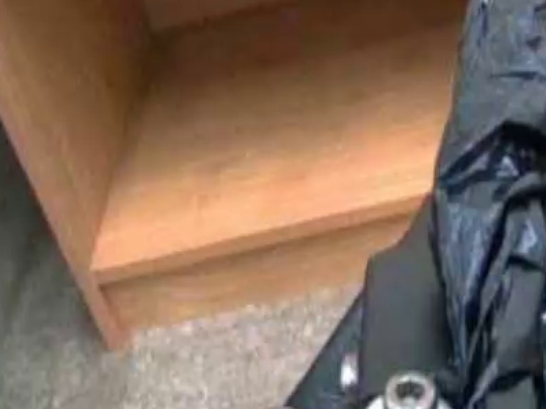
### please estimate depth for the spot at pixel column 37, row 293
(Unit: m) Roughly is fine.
Looks like 0.69 metres.

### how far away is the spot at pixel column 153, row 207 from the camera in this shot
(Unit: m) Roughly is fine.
0.61 metres, roughly.

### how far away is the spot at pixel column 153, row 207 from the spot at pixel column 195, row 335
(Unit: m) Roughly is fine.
I'd say 0.09 metres.

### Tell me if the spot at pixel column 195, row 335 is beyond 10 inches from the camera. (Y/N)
Y.

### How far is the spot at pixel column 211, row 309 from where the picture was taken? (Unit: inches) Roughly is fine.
It's roughly 24 inches from the lens.

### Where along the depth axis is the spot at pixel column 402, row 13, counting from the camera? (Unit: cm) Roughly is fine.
About 72 centimetres.

